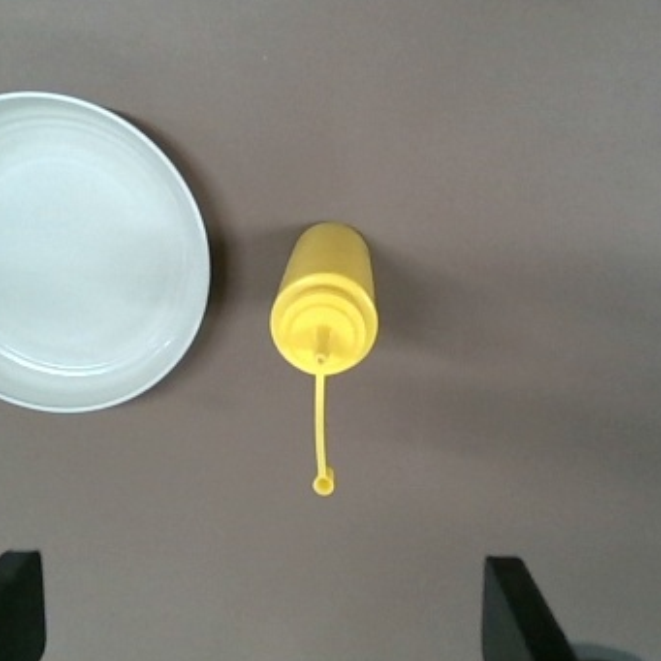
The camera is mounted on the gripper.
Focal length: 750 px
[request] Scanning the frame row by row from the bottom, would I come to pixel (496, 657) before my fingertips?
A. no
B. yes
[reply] B. yes
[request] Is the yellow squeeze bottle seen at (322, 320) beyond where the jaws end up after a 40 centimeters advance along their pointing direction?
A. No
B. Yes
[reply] A. No
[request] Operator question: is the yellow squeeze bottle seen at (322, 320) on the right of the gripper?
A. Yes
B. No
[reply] A. Yes
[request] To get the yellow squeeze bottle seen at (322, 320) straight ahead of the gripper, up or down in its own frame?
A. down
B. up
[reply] B. up
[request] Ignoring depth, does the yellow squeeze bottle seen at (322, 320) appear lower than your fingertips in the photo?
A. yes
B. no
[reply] B. no
